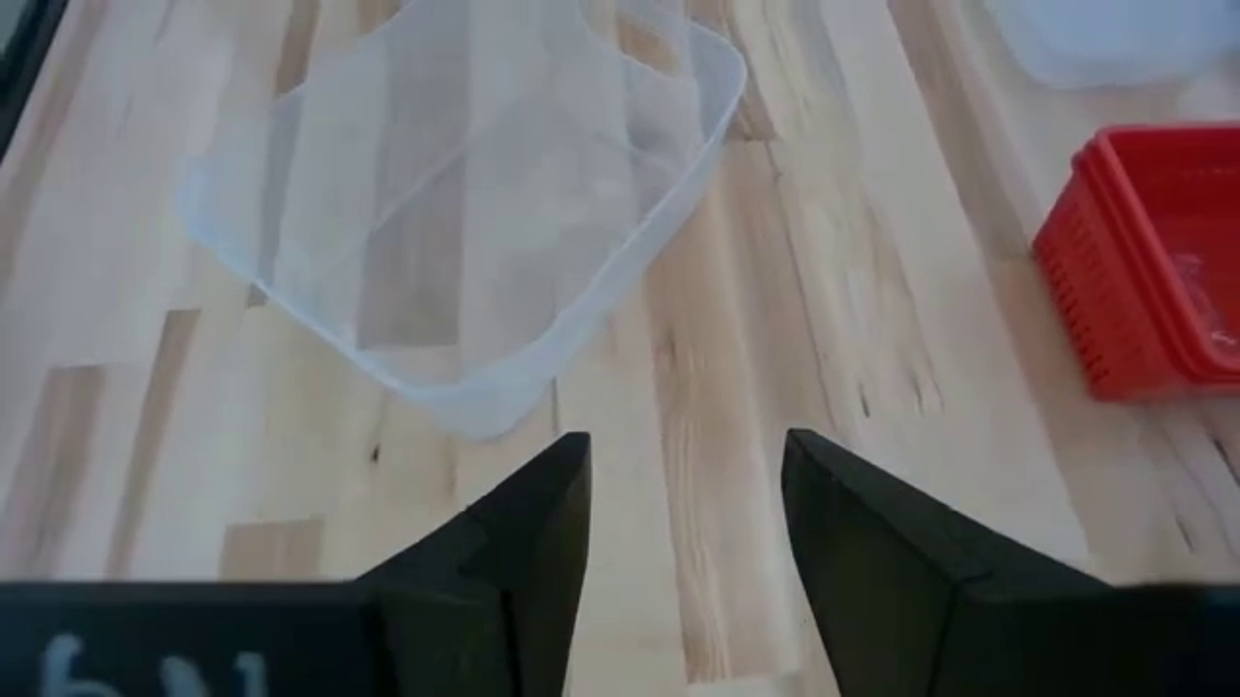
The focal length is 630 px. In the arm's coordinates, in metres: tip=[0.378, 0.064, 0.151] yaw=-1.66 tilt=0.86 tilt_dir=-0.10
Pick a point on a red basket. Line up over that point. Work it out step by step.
Red basket: pixel (1138, 239)
Going straight down, the gripper lands at: (651, 595)
Gap right in the image: about 0.193 m
Gap up in the image: about 0.126 m
Image right, in the arm's axes = (cos(yaw), sin(yaw)) = (cos(-1.66), sin(-1.66)) = (-0.089, -0.996)
Image up, in the arm's axes = (-sin(yaw), cos(yaw)) = (0.996, -0.089)
Move = gap right * image right + gap up * image up = 0.193 * (-0.089, -0.996) + 0.126 * (0.996, -0.089) = (0.108, -0.203) m
New position = tip + move = (0.378, 0.064) + (0.108, -0.203) = (0.486, -0.139) m
Length of the move = sqrt(0.108^2 + (-0.203)^2) = 0.230 m
Lined up already (within 0.02 m)? 0.230 >= 0.02, so no
